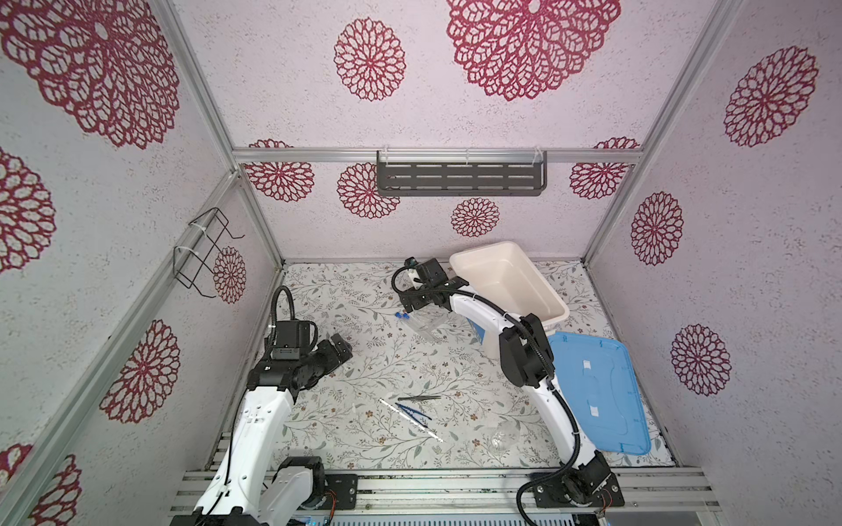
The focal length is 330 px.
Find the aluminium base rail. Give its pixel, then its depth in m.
(468, 493), 0.768 m
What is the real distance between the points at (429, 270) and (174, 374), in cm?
64.3
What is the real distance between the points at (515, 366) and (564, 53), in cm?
74.3
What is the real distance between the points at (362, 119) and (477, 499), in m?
0.998
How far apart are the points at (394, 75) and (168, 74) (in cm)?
50.9
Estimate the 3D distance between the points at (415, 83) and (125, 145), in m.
0.635
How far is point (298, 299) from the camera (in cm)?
112.8
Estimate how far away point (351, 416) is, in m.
0.872
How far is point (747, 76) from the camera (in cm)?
67.4
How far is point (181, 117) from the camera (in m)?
0.767
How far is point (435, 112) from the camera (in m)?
0.871
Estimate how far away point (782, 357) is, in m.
0.611
